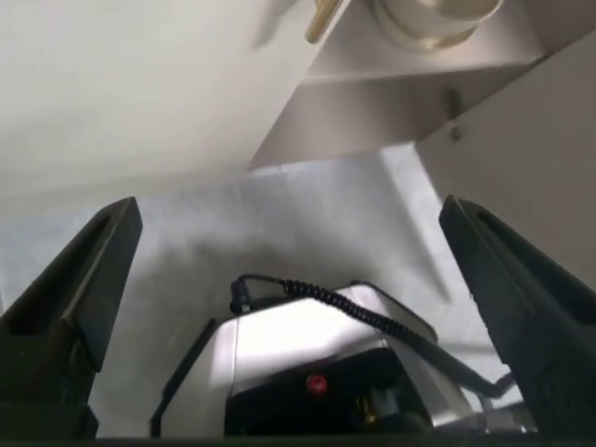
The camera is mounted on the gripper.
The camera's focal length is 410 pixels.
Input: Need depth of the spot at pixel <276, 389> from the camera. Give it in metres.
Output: Around 0.553 metres.
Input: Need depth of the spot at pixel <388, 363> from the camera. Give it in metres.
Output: Around 0.615 metres.
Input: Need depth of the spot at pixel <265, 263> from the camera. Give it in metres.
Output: Around 0.835 metres.
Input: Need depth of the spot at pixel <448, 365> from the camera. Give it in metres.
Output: Around 0.636 metres.
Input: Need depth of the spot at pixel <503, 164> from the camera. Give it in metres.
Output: Around 0.688 metres.
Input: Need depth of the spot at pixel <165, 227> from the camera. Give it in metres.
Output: Around 0.763 metres.
